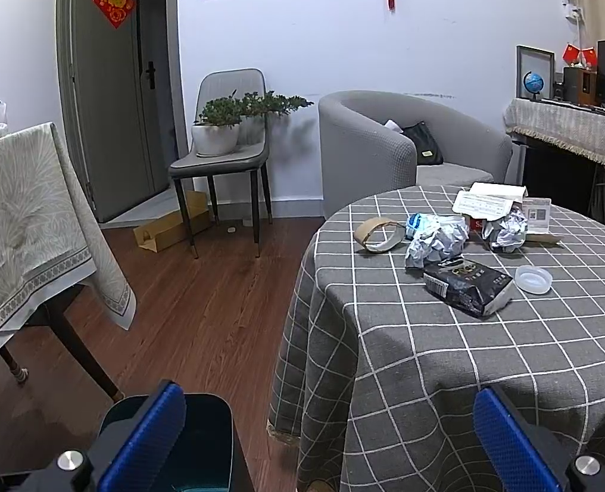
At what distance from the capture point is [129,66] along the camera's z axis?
90.29 inches

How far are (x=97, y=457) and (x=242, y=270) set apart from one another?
1453 mm

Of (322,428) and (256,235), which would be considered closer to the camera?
(322,428)

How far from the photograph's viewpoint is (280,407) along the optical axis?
560mm

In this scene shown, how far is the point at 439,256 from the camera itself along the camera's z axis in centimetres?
33.5

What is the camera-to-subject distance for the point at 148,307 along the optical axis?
1287 mm

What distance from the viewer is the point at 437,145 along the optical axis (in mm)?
1547

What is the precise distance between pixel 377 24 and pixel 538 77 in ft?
2.818

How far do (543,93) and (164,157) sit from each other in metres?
2.745

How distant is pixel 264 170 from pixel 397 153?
0.905m

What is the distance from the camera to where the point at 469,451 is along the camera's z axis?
0.269 m

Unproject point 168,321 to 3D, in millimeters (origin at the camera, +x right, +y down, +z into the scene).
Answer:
(-467, 254, 1191)

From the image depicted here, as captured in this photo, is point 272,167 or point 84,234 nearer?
point 84,234

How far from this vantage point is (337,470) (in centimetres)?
46.6

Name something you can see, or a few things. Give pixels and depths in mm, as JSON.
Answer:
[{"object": "tape roll", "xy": [380, 234], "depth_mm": 416}, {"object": "dark bin", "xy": [187, 460], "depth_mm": 595}]

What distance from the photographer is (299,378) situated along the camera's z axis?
515 mm

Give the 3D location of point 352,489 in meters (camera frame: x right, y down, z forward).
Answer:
(0.044, 0.230, 0.289)

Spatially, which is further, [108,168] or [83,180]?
[108,168]
